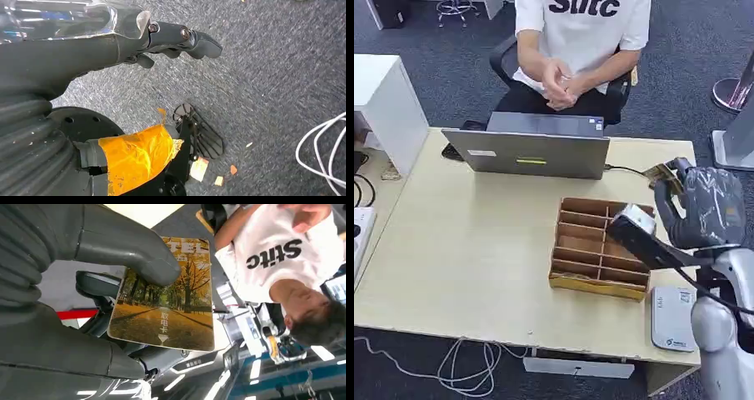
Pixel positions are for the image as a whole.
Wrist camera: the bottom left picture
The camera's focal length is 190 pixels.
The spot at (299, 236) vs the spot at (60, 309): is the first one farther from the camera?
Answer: no
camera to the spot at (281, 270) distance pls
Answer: Approximately 795 mm.
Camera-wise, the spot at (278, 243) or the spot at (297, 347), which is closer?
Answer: That would be the spot at (278, 243).
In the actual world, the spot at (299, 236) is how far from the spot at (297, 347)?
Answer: approx 1458 mm
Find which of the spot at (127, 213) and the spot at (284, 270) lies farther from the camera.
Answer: My answer is the spot at (284, 270).
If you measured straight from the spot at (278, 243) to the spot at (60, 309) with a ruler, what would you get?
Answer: About 3047 mm.
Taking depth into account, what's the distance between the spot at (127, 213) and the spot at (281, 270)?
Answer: It's about 646 mm.
